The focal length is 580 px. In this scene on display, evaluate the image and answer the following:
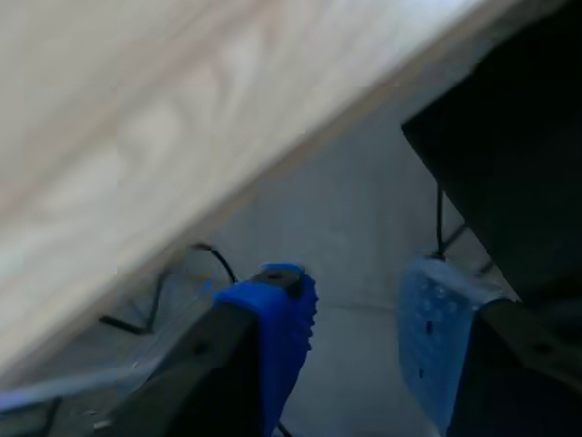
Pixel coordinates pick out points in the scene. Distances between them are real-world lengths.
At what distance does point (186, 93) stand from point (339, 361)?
2.578ft

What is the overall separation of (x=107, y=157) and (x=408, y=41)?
9.3cm

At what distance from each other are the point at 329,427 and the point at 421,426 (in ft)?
0.483

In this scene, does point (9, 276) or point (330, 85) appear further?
point (9, 276)

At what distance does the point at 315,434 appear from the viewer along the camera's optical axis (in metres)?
0.905

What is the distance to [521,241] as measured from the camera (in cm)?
35.8

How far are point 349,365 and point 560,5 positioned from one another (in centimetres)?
65.1

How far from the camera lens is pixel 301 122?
0.159 m

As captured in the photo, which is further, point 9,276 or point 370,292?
point 370,292

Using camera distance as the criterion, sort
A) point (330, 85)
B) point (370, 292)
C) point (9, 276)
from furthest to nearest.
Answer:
1. point (370, 292)
2. point (9, 276)
3. point (330, 85)

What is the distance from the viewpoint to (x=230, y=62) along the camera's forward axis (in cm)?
16.7

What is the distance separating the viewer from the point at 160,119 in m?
0.172

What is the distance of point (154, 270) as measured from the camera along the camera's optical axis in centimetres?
17.4

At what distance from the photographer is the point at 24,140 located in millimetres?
186

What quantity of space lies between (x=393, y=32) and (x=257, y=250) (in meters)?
0.786

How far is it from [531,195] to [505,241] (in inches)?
1.27

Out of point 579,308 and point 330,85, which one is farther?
point 579,308

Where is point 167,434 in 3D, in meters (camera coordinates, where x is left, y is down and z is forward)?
(0.017, 0.030, 0.079)

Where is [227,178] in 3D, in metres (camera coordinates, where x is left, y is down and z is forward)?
(0.018, -0.011, 0.163)

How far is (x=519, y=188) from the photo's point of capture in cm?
36.0

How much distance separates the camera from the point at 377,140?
2.903 feet

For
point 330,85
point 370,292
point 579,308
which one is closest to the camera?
point 330,85

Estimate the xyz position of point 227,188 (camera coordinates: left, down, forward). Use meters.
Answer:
(0.017, -0.008, 0.163)
